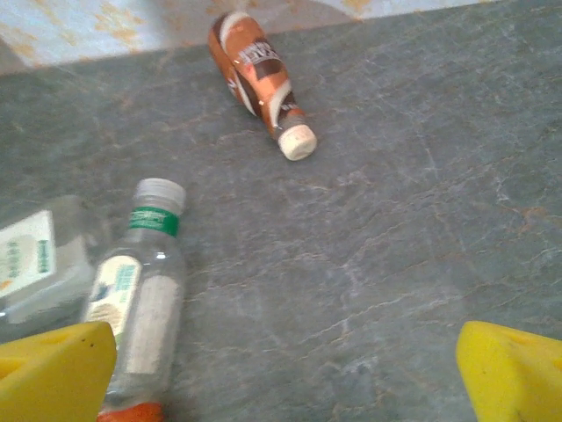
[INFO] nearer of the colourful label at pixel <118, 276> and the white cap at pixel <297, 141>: The colourful label.
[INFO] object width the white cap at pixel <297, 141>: 3.1 cm.
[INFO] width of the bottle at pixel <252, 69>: 5.3 cm.
